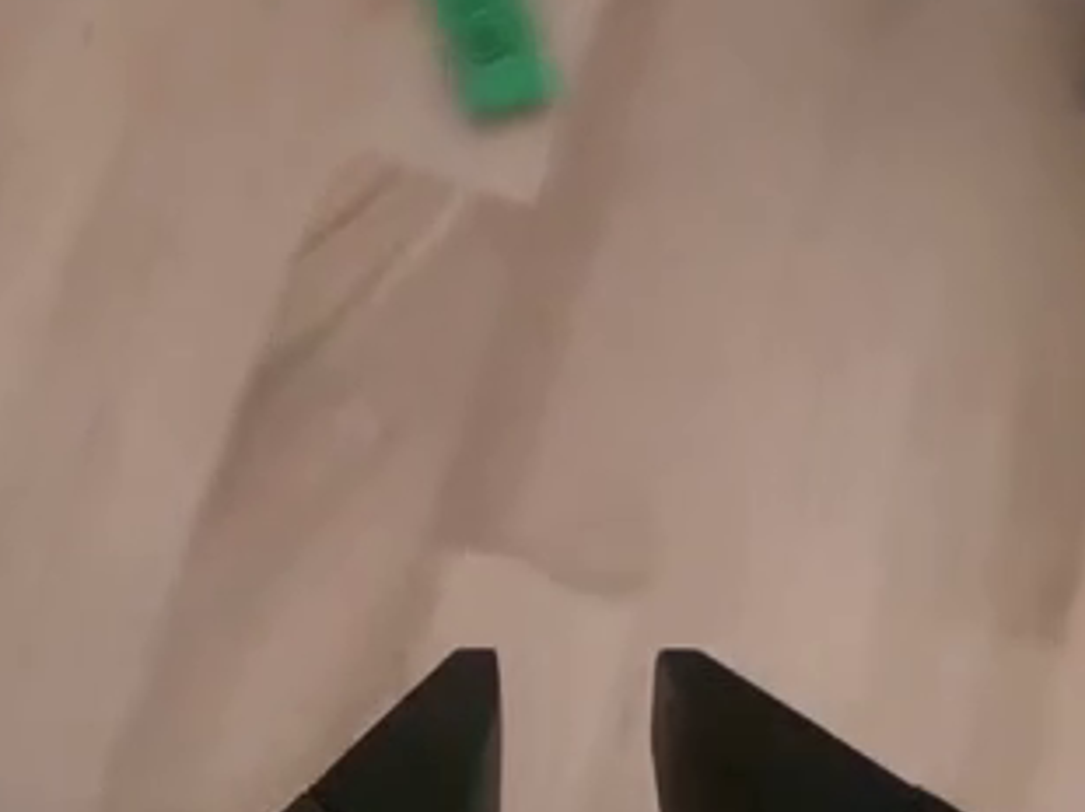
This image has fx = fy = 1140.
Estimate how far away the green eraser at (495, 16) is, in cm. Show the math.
Actual size: about 2.0 cm
Edges: (442, 33), (525, 7)
Size in pixels = sqrt((525 - 442)^2 + (33 - 7)^2) = 87 px
Depth = focal length * actual size / size in pixels = 1140 * 2.0 / 87 = 26.2 cm
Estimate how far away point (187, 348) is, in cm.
24.2
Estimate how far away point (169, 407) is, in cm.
23.9
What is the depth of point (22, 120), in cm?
24.9
